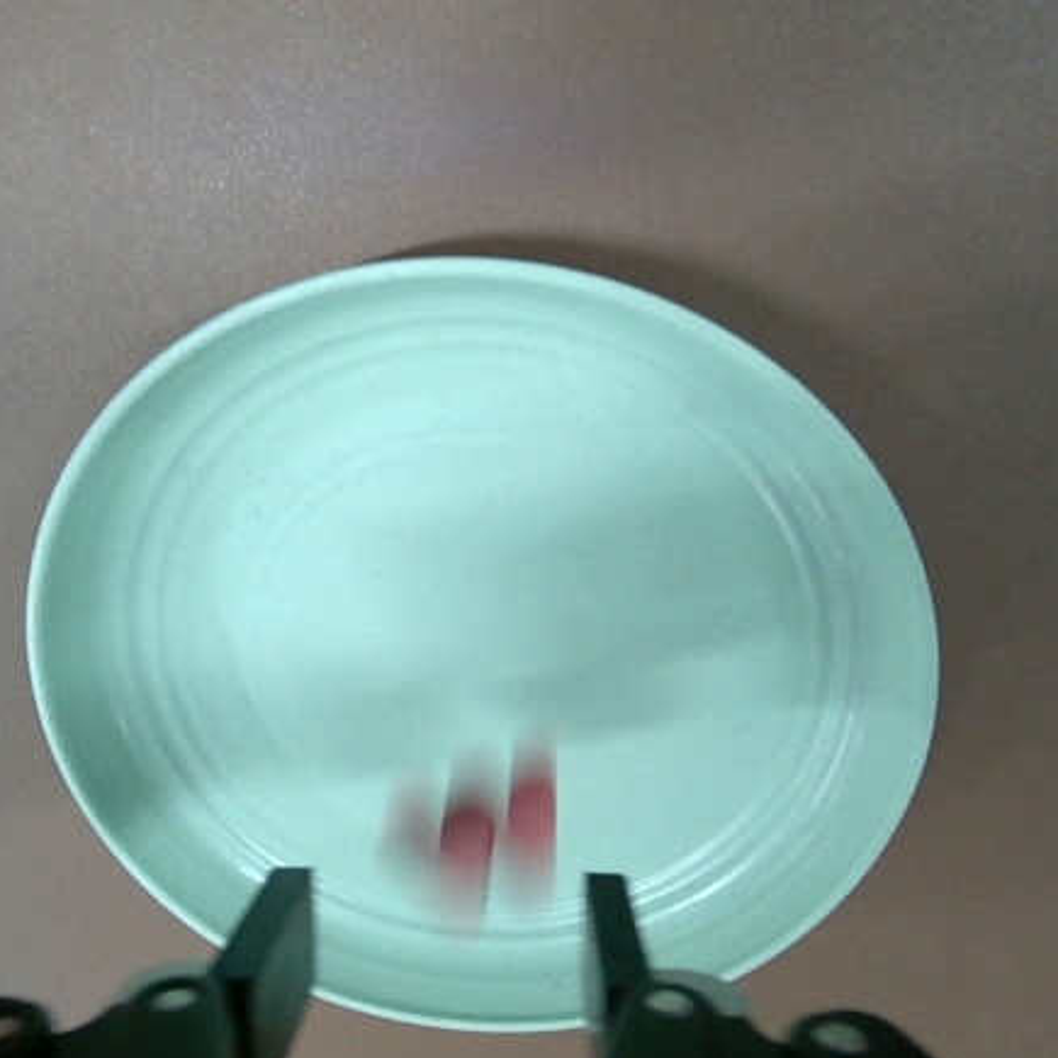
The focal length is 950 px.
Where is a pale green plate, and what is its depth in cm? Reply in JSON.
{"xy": [451, 487], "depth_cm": 20.6}
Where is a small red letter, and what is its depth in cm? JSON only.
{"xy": [487, 828], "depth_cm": 24.5}
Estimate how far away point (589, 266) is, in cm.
18.9
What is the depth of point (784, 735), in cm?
22.5
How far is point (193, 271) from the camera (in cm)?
19.5
